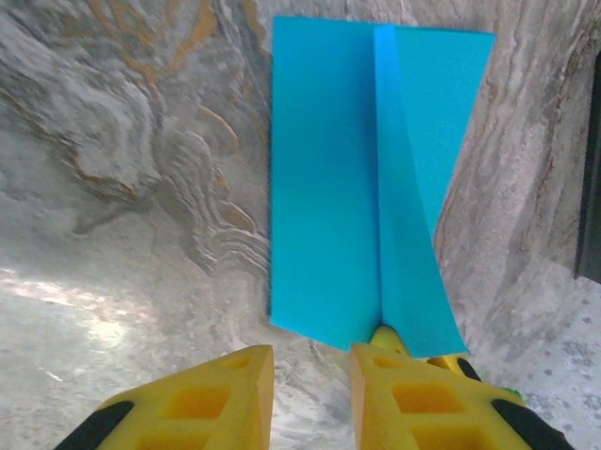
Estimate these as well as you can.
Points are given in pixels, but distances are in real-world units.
From the spot at pixel (179, 229) to the spot at pixel (545, 256) it is 14.1 inches.
From the spot at pixel (92, 366) to the spot at pixel (306, 115) it is 3.8 inches.
From the spot at pixel (519, 377) to the spot at pixel (29, 290) it is 26.4 inches.
Seen from the camera, the spot at pixel (92, 366) lies at a depth of 4.3 inches.
Between the spot at pixel (306, 115) and the spot at pixel (29, 290), the one closer to the camera is the spot at pixel (29, 290).
The camera is separated from the spot at pixel (519, 377) by 22.5 inches.
Along the camera's viewing axis, the spot at pixel (237, 398) is 2.5 inches out.
The range from the camera to the spot at pixel (179, 229) is 4.1 inches.
